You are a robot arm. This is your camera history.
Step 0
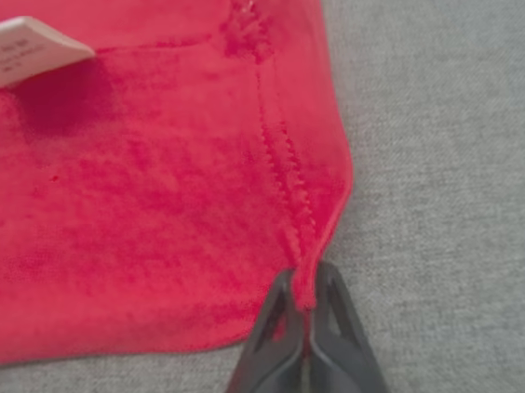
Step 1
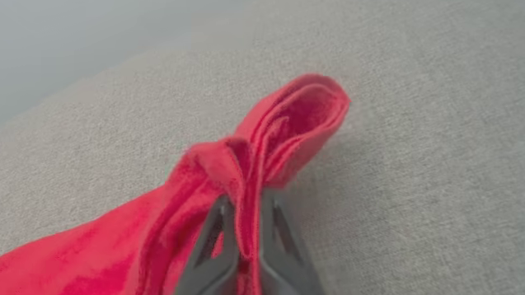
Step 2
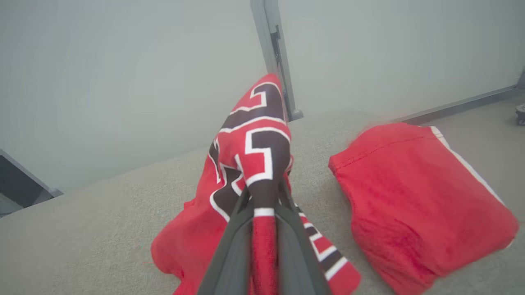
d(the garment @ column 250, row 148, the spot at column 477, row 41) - 94cm.
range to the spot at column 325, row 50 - 60cm.
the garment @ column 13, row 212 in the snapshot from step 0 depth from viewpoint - 13cm.
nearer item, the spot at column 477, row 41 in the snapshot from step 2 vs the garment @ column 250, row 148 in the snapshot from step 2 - The garment @ column 250, row 148 in the snapshot from step 2.
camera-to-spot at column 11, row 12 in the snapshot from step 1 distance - 66cm.
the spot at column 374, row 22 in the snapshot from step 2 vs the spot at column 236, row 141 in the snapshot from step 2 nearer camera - The spot at column 236, row 141 in the snapshot from step 2.
